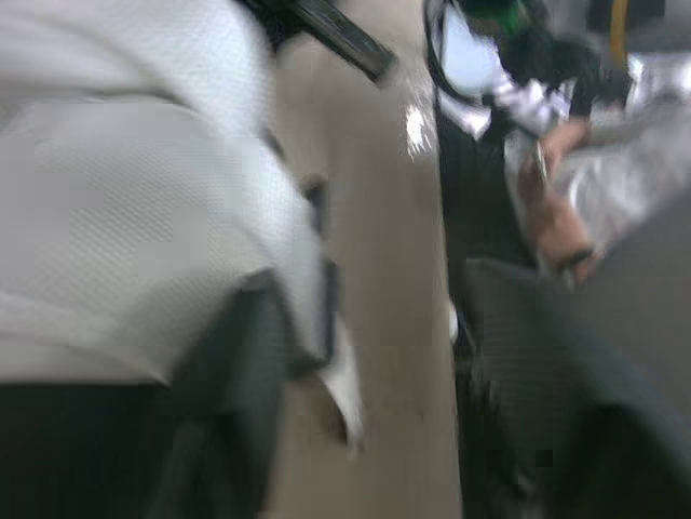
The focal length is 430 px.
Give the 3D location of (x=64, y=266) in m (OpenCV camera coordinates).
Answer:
(-0.049, 0.002, 0.072)

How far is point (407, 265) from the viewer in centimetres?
23.7

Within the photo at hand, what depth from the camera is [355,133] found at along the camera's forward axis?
0.28 meters

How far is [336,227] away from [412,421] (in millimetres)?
99

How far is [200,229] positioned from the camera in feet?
0.30

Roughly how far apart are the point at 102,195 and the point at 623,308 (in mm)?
241

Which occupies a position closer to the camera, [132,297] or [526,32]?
[132,297]

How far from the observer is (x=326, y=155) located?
24.7cm

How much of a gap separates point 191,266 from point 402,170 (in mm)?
219

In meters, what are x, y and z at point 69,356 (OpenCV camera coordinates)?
(-0.046, 0.016, 0.069)

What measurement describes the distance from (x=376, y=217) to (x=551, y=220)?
645 mm

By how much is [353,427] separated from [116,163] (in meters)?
0.12

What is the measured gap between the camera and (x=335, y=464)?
0.15 m

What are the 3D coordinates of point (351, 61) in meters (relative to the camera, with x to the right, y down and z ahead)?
(0.001, -0.081, 0.176)

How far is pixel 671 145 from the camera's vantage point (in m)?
0.84

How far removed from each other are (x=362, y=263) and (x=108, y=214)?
0.483 ft

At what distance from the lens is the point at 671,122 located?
0.87m

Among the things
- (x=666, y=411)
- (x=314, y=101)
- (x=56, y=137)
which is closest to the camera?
(x=666, y=411)

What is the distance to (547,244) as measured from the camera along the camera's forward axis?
2.557 feet

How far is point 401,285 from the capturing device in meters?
0.23

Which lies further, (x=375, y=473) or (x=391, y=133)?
(x=391, y=133)

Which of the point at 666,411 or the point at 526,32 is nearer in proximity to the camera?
the point at 666,411

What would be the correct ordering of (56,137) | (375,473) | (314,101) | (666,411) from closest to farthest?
(666,411) < (56,137) < (375,473) < (314,101)
